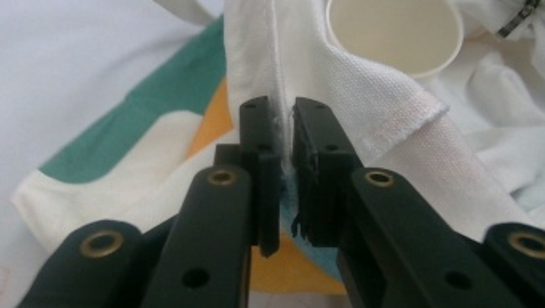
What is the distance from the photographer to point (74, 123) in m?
0.218

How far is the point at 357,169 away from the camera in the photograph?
8.3cm

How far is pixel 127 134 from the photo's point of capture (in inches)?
8.18

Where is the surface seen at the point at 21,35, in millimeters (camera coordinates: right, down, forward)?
(-180, -85, 241)

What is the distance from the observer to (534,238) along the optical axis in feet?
0.221

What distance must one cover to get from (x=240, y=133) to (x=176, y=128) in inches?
5.44

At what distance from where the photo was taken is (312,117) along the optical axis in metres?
0.102

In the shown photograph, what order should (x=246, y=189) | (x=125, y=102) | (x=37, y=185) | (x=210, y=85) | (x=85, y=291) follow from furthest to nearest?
1. (x=210, y=85)
2. (x=125, y=102)
3. (x=37, y=185)
4. (x=246, y=189)
5. (x=85, y=291)

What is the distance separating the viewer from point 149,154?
0.210 m

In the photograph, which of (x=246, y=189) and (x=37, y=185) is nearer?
(x=246, y=189)

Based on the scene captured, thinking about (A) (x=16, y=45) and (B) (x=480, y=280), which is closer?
(B) (x=480, y=280)

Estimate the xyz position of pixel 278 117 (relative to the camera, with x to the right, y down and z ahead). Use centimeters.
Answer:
(0.2, -1.2, 11.7)

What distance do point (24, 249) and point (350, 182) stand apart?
180 mm

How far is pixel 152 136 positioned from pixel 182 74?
0.053 metres

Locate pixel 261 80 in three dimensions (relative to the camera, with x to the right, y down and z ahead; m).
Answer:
(-0.004, -0.027, 0.127)

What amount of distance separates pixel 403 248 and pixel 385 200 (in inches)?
0.56

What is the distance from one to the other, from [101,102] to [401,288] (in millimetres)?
229

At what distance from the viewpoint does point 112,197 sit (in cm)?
18.6

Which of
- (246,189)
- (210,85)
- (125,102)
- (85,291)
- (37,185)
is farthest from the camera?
(210,85)

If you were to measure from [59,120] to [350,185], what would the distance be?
0.208 meters

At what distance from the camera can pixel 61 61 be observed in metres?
0.239

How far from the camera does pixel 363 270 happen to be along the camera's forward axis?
0.261 feet
